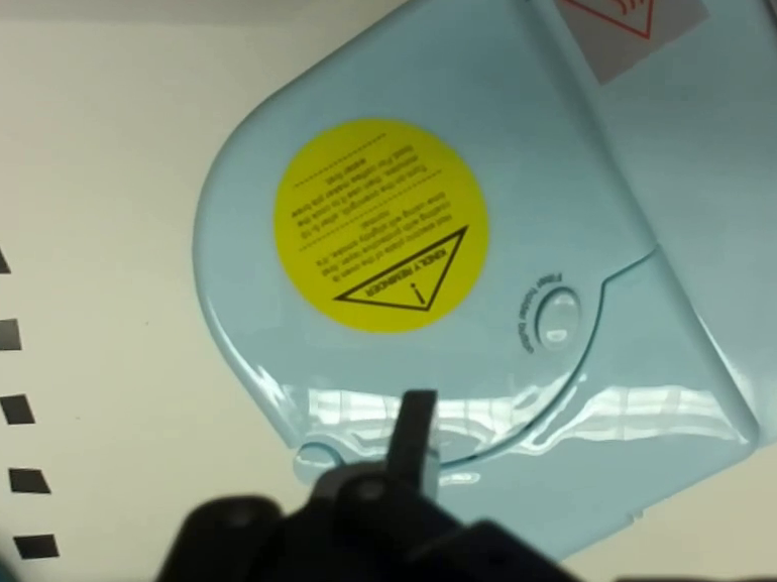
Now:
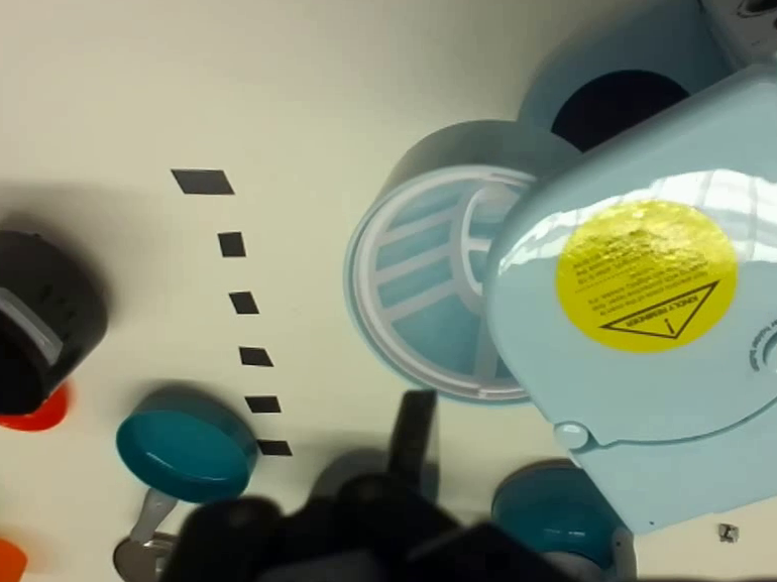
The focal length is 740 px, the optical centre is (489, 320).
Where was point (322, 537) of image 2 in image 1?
on the gripper
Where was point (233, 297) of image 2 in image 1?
[4, 402]
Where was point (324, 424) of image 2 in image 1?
[115, 570]
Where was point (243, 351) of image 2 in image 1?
[14, 474]
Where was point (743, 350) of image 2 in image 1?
[509, 323]
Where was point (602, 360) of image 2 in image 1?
[344, 346]
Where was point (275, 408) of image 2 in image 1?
[52, 550]
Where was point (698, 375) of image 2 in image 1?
[463, 362]
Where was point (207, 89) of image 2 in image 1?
out of view
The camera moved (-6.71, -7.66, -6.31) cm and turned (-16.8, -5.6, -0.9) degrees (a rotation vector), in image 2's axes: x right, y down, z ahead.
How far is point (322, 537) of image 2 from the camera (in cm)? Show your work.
Same point in image 1: it moves with the camera, so can't triangulate
Estimated depth ≈ 11.3 cm
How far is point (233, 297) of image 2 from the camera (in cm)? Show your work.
Same point in image 1: (4, 402)
Lens distortion: small
Corrected for the turn = (4, 402) rotated by (16.8, 5.6, 0.9) degrees = (97, 178)
Parallax in x = 97 - 233 = -136 px
Pixels from centre = 97 - 489 = -392 px
Depth = (focal length · move right - pixels from centre · move ahead) / parallax = (740 · (-6.71) - (-392) · (-6.31)) / (-136) = (-4965.4 - 2473.52) / (-136) = -7438.92 / (-136) = 54.7 cm
